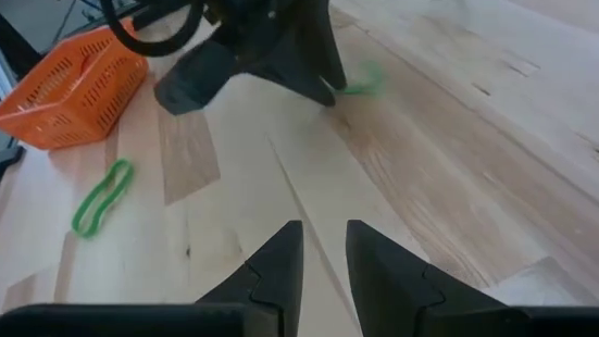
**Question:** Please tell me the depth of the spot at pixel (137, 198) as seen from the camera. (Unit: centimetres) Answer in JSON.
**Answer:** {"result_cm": 27.0}

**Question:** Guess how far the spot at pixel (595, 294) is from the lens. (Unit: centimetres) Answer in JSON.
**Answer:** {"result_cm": 14.0}

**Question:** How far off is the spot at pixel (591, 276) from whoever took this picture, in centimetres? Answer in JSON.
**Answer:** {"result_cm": 14.4}

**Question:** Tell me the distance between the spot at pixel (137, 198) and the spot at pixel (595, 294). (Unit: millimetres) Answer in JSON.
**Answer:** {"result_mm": 276}

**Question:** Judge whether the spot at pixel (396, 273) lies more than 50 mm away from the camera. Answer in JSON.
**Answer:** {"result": true}

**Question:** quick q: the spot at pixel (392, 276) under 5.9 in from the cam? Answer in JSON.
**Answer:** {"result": true}

